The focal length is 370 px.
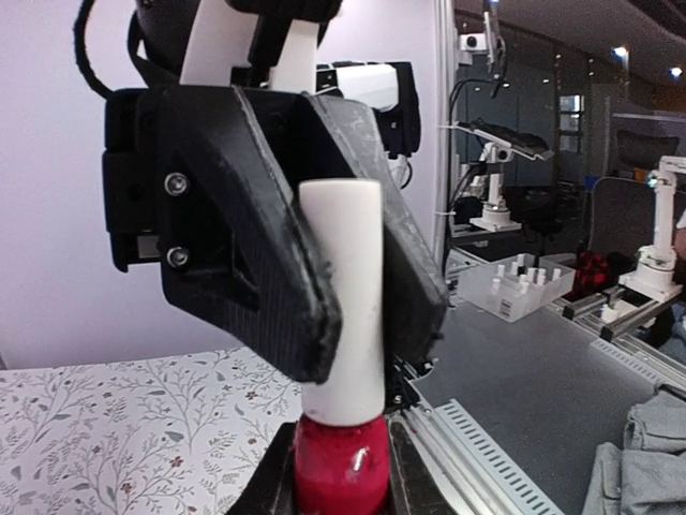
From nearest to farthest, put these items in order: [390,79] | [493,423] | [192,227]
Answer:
1. [192,227]
2. [390,79]
3. [493,423]

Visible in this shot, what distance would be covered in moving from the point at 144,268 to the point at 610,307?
100.2 centimetres

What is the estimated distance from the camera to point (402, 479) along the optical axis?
0.203 feet

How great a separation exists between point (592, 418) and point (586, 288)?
95.5 centimetres

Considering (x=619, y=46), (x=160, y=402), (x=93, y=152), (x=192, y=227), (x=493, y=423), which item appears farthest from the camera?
(x=619, y=46)

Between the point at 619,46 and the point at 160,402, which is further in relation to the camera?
the point at 619,46

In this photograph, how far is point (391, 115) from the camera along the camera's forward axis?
1.388ft

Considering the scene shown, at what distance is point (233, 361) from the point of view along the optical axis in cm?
60.5

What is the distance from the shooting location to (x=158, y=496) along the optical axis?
32.4 cm

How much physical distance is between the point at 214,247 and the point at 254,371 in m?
0.53

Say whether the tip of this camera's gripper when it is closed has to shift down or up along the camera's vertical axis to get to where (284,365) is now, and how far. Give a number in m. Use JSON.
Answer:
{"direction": "up", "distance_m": 0.033}

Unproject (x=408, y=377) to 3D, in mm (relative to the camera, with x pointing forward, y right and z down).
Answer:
(546, 110, 195)

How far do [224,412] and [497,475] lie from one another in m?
0.38

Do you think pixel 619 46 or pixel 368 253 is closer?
pixel 368 253

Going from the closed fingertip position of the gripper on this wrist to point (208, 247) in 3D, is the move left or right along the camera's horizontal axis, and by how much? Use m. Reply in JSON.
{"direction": "left", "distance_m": 0.036}

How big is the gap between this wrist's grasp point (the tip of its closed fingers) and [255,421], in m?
0.43

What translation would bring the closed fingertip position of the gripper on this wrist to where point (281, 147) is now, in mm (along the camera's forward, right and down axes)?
(10, -17, -83)

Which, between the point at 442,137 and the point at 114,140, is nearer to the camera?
the point at 114,140

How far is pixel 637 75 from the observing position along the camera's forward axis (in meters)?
3.21

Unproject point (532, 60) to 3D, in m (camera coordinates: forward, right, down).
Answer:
(3.088, 2.011, -2.002)

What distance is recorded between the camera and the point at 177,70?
14.6 cm

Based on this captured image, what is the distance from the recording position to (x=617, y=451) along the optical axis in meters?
0.32

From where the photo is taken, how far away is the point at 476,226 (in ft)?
4.39

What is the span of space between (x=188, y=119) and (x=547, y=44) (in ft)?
14.21

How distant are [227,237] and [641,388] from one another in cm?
66.7

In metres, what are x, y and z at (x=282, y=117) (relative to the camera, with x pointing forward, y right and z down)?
(0.102, -0.017, -0.040)

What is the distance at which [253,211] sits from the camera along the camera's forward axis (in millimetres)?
62
